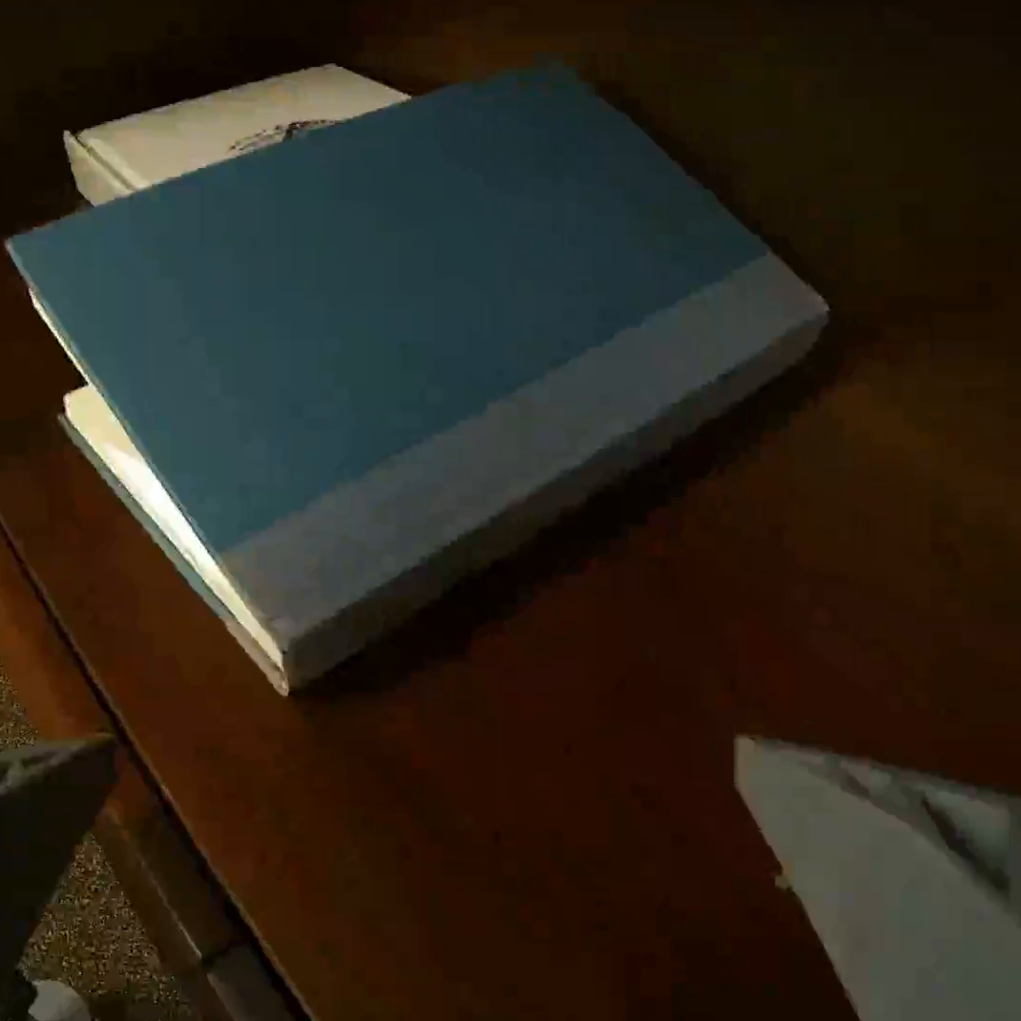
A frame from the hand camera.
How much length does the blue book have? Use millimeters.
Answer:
245
